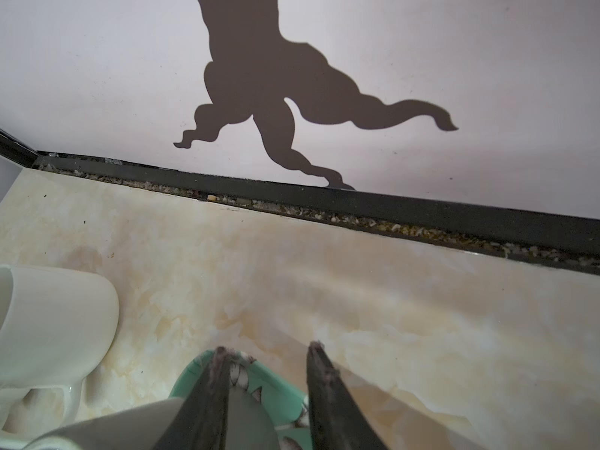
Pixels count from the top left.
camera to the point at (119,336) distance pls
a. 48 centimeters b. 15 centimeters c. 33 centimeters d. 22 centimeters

d. 22 centimeters

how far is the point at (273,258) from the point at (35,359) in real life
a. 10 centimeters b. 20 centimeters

b. 20 centimeters

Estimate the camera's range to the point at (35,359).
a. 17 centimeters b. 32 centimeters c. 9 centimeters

a. 17 centimeters

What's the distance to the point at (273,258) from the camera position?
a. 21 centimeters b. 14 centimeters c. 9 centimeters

a. 21 centimeters

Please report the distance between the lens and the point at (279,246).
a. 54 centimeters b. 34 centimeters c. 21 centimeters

c. 21 centimeters

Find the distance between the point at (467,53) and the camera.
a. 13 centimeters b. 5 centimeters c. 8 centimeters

a. 13 centimeters

